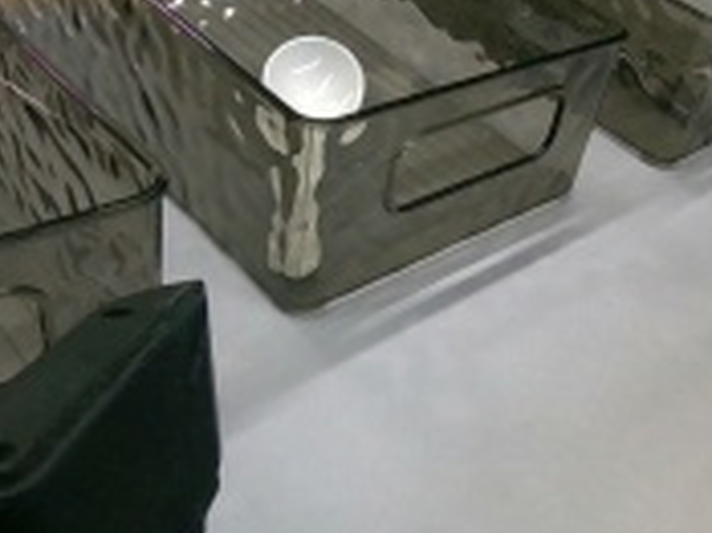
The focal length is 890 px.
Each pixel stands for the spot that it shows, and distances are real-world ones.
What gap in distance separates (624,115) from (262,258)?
0.665 ft

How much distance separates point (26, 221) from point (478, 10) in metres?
0.203

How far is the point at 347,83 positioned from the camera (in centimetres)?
38.0

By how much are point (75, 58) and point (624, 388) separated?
24.6 centimetres

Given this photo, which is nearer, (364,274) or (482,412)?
(482,412)

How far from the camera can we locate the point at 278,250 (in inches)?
11.36

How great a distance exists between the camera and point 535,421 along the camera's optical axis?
277 mm

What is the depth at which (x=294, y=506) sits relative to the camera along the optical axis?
24.6 cm

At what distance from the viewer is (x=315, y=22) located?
1.513 ft

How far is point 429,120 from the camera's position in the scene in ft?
0.907

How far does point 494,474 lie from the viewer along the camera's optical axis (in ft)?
0.854

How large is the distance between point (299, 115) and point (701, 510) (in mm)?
168

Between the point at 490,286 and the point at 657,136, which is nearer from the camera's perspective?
the point at 490,286

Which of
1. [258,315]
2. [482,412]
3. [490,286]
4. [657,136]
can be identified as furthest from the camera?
[657,136]

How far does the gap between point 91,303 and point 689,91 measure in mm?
270

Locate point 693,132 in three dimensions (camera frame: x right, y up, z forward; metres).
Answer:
(0.157, 0.063, 0.392)

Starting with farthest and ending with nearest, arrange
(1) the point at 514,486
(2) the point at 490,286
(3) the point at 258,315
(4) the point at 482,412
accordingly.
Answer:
(2) the point at 490,286
(3) the point at 258,315
(4) the point at 482,412
(1) the point at 514,486

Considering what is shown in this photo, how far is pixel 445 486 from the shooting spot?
256mm

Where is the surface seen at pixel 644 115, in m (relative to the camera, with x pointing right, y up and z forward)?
(0.135, 0.070, 0.396)

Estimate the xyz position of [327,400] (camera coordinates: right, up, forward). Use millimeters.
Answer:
(-8, -41, 276)

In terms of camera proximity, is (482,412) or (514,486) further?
(482,412)

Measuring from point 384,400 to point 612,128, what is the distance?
0.681 ft

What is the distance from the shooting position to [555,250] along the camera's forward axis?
0.344 meters
